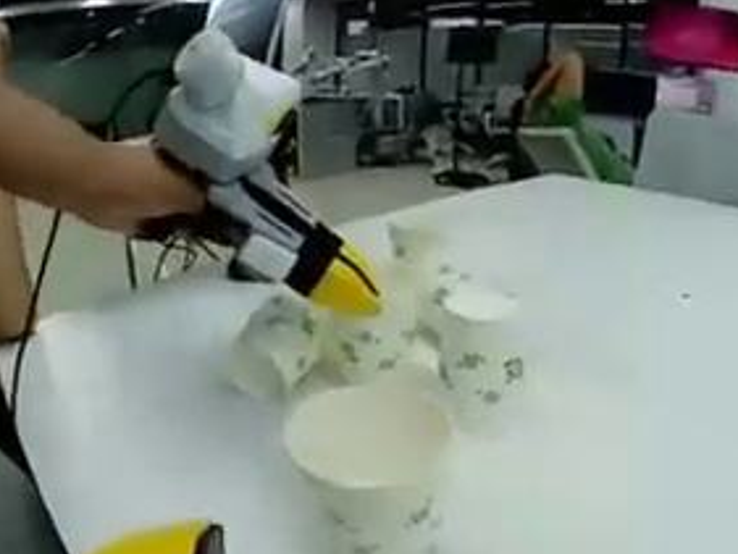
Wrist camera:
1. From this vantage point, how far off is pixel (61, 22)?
~5.027 metres.
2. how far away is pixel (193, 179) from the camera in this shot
~0.326 metres.
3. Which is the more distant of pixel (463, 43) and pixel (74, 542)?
Pixel (463, 43).
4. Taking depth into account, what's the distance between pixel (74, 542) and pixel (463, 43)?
~4.614 metres.
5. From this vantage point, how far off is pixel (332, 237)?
~0.370 metres.
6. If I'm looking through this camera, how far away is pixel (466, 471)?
~0.320 metres.
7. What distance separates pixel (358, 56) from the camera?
~5.370 metres.
